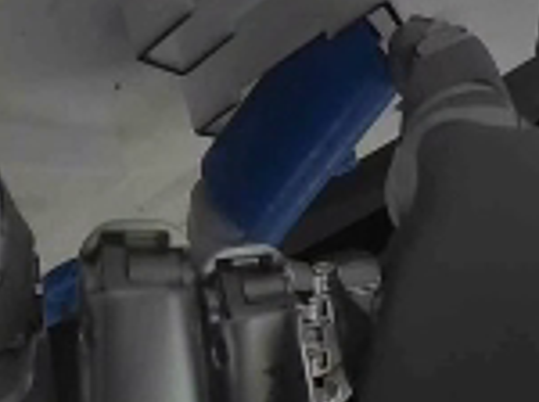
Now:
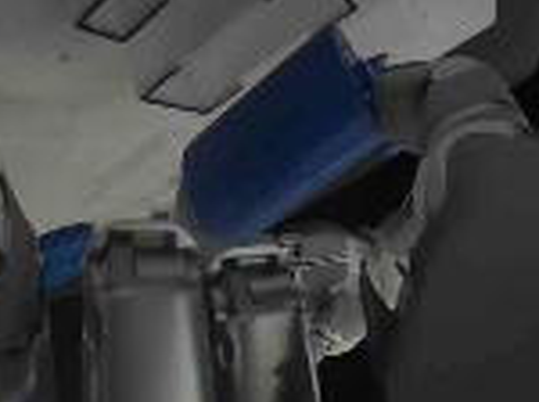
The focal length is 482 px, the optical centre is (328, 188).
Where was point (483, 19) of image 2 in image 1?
[524, 53]
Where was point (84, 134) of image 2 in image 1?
[130, 162]
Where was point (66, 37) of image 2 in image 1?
[124, 68]
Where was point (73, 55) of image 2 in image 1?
[127, 84]
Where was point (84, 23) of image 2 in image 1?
[146, 56]
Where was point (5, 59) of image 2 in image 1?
[57, 86]
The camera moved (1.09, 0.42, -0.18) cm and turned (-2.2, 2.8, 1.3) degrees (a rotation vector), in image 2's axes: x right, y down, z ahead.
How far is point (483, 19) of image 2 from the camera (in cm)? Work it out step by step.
In image 1: (524, 53)
Lens distortion: too large to triangulate
Depth: about 31.2 cm
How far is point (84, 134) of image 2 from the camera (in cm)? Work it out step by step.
In image 1: (130, 162)
Lens distortion: too large to triangulate
Depth: about 18.8 cm
